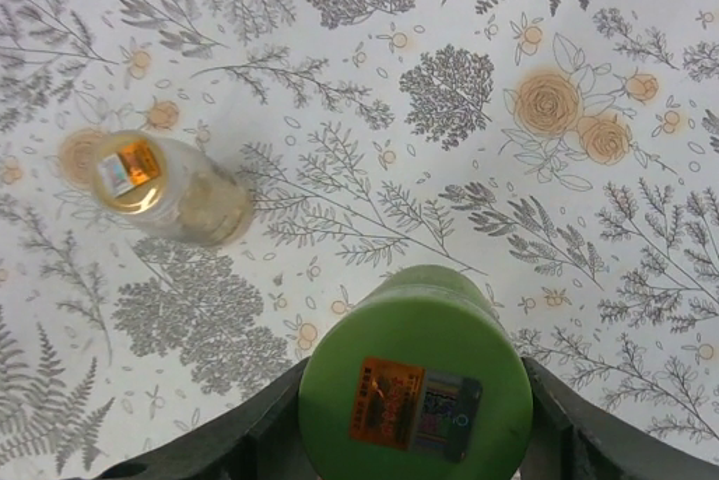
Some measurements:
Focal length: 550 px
**Question:** How far does the camera sit from the lid at pixel 130,160? Report lengths in inches. Tell me briefly.
**Answer:** Around 9.6 inches.

**Question:** How far does the camera sit from the bright green cylindrical bottle at pixel 417,407? Report lengths in inches. Tell me briefly.
**Answer:** Around 4.4 inches.

**Question:** How far does the camera sit from the small pale bottle at pixel 158,184? Report lengths in inches. Tell me briefly.
**Answer:** Around 9.7 inches.

**Question:** Quick one: is the lid at pixel 130,160 under 2 inches wide? Answer yes or no.
**Answer:** yes

**Question:** What width must the gripper clear to close on the small pale bottle at pixel 158,184? Report lengths in inches. Answer in a sentence.
**Answer:** That'd be about 1.9 inches.

**Question:** Please estimate how far the lid at pixel 130,160 lies from the bright green cylindrical bottle at pixel 417,407. Report lengths in inches. Tell me briefly.
**Answer:** About 8.1 inches, straight-line.

